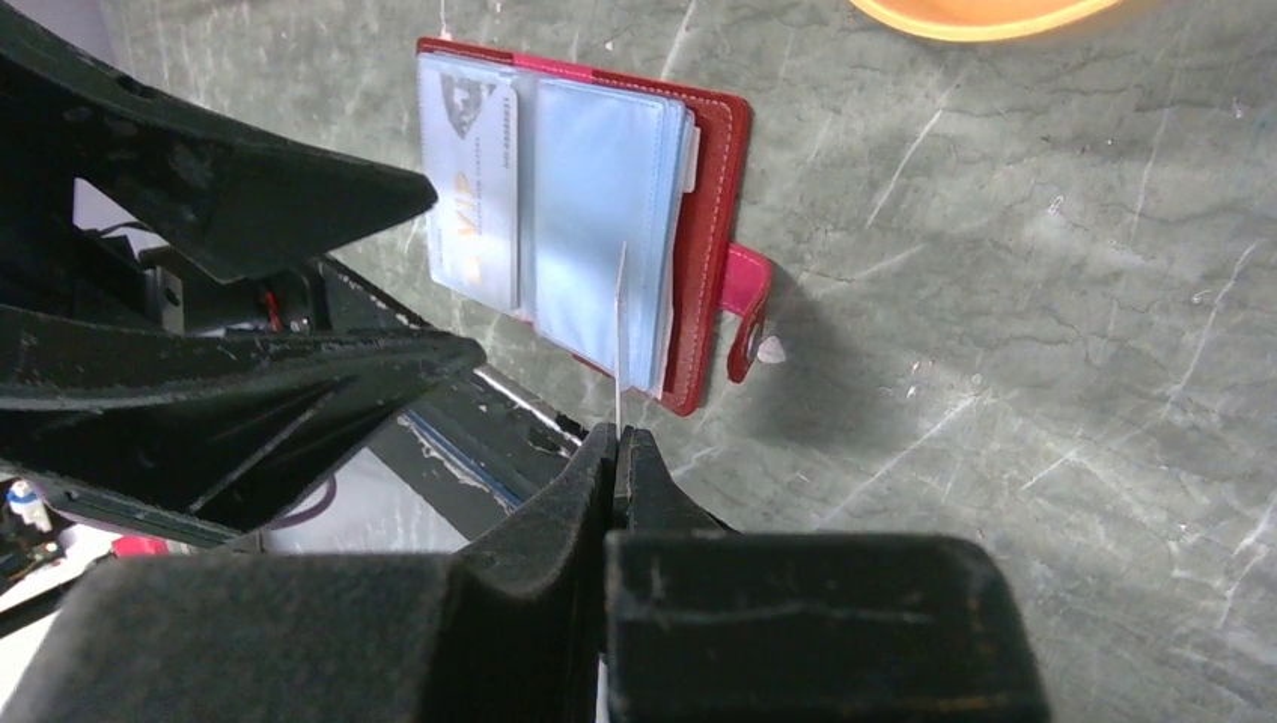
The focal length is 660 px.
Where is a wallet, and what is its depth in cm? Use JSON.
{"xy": [574, 121], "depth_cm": 21.1}
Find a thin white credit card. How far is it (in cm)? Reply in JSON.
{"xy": [467, 97], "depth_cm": 24.1}
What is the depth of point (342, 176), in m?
0.20
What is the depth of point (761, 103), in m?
0.18
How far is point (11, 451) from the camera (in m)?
0.12
